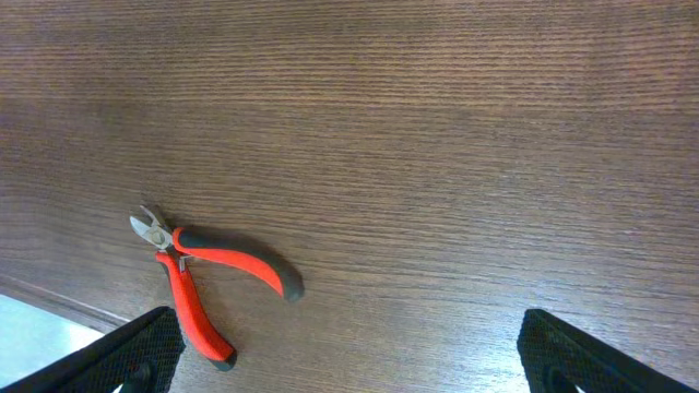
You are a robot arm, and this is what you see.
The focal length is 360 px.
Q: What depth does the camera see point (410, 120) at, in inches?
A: Looks like 7.2 inches.
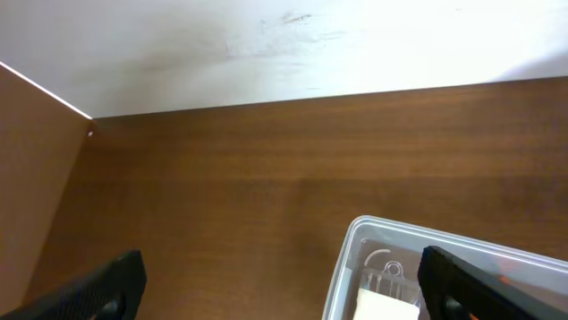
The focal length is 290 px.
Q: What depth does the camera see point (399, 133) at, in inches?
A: Looks like 17.6 inches.
